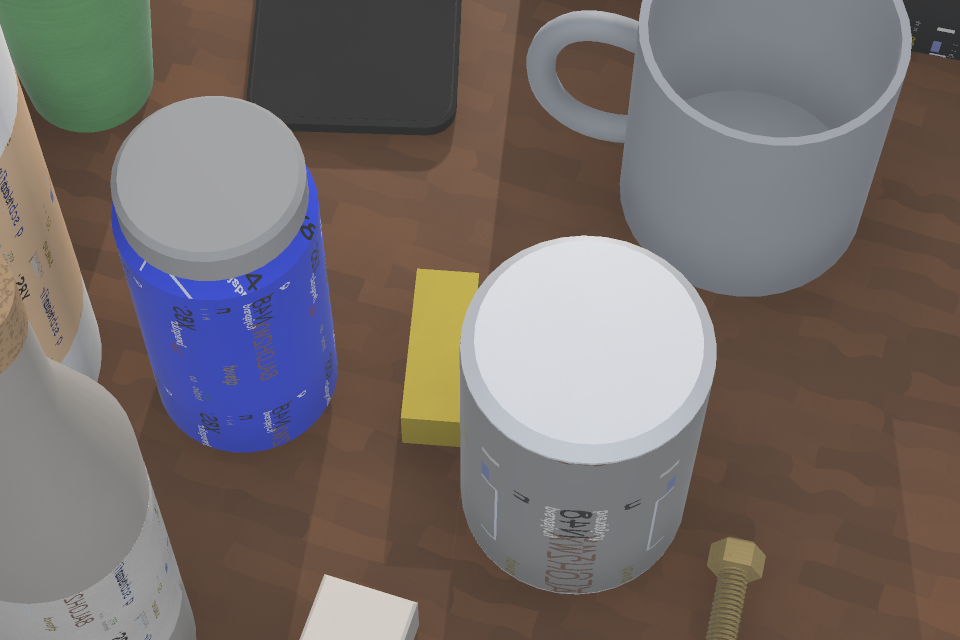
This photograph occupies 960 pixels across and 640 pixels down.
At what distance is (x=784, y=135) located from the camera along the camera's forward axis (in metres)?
0.773

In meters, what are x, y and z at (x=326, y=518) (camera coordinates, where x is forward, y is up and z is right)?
(0.706, -0.065, -0.051)

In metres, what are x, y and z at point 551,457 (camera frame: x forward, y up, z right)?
(0.600, -0.039, 0.020)

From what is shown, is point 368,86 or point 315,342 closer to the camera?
point 315,342

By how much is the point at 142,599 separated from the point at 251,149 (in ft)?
0.434

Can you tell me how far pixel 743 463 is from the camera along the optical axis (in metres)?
0.716

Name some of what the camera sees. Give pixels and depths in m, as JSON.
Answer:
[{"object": "block", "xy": [435, 357], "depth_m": 0.712}, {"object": "can", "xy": [581, 411], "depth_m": 0.602}]

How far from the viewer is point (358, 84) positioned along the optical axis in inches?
30.60

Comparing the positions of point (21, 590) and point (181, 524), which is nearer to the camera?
point (21, 590)

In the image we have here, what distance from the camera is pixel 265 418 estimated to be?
2.266 ft

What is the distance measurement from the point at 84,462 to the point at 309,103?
262 millimetres

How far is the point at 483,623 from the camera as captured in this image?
0.689m

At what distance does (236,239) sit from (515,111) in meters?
0.203

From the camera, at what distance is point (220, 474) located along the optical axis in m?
0.713

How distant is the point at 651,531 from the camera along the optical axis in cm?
66.2

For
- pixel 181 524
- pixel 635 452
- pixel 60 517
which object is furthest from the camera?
pixel 181 524

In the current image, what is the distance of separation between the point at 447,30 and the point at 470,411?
214mm

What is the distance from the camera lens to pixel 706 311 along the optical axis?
2.040 ft
